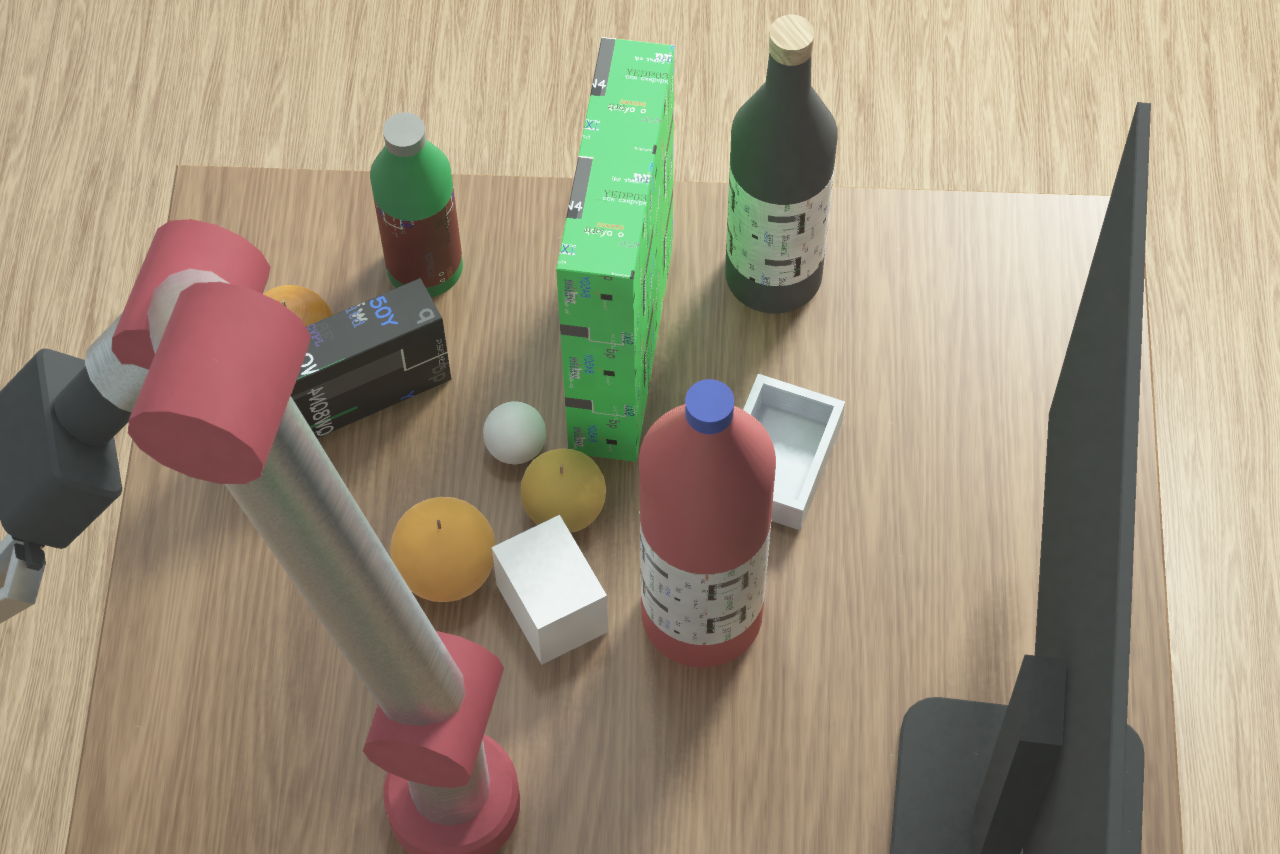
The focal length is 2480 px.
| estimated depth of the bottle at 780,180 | 1.76 m |
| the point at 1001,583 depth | 1.80 m |
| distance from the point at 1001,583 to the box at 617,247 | 0.40 m |
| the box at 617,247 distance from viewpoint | 1.64 m |
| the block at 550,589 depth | 1.73 m |
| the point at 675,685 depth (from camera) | 1.77 m |
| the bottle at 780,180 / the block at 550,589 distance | 0.33 m |
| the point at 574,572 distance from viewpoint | 1.74 m |
